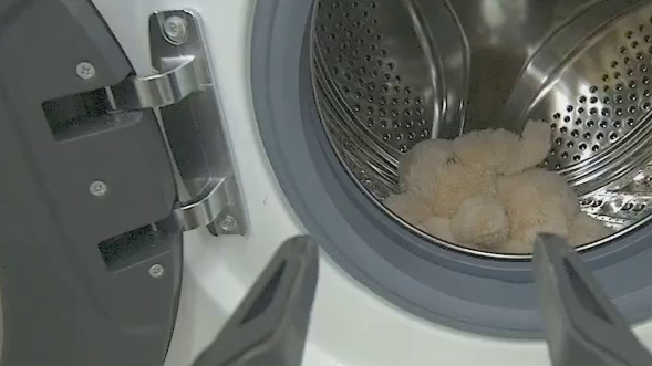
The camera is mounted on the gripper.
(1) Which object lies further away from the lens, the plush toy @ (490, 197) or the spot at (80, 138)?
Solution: the plush toy @ (490, 197)
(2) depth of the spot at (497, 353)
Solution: 37.8 centimeters
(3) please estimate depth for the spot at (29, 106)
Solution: 26.9 centimeters
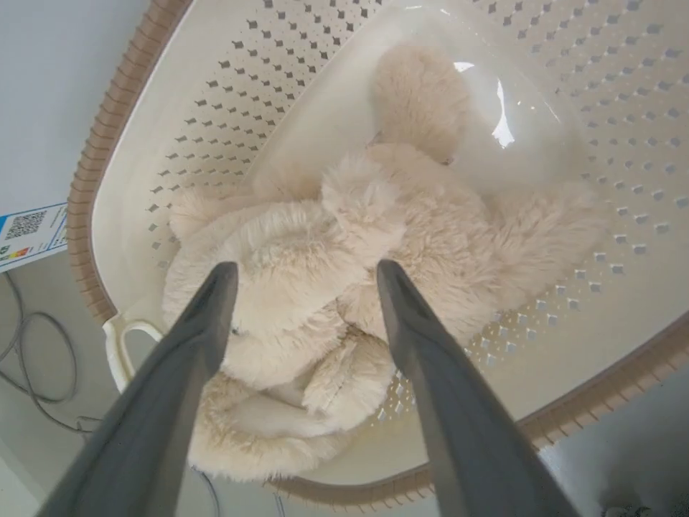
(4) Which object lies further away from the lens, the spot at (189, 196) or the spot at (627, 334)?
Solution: the spot at (189, 196)
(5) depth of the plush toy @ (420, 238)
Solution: 17.4 centimeters
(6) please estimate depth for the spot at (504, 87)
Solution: 23.8 centimeters
